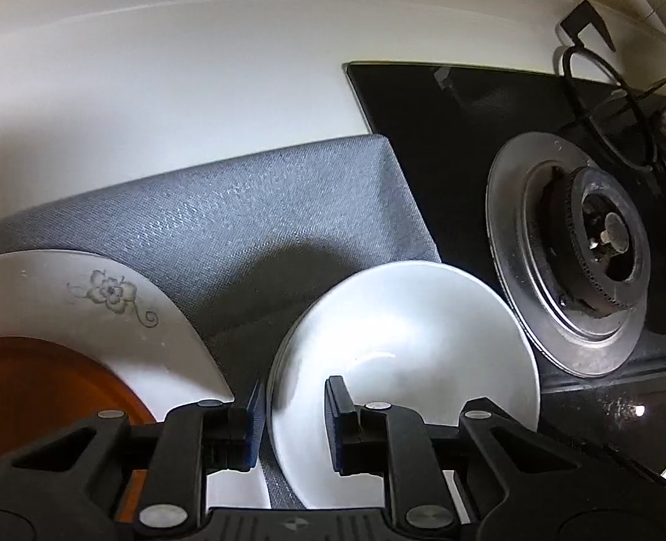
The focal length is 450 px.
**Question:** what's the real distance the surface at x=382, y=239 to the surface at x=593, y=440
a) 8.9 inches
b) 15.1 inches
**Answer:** a

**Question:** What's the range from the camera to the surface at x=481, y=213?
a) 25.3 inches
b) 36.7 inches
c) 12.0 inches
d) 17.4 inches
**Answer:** c

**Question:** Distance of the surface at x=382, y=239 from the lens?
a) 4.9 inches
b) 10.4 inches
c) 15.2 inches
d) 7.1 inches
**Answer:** b

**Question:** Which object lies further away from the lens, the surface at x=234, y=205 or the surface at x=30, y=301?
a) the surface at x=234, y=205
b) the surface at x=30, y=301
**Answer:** a

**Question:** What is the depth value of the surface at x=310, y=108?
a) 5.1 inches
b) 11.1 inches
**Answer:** b

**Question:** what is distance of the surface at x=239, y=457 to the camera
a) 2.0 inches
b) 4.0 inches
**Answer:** b

